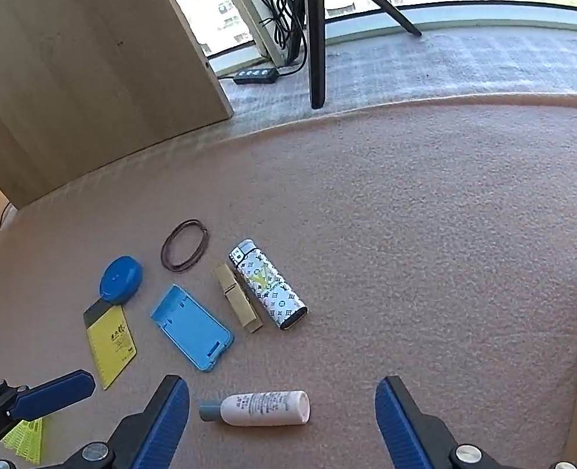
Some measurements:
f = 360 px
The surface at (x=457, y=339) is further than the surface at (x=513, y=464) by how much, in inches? 2.2 inches
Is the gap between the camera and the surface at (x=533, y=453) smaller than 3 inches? nope
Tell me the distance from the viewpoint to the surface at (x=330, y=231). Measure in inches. 10.6 inches
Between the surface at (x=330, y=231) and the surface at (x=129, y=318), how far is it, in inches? 7.8 inches
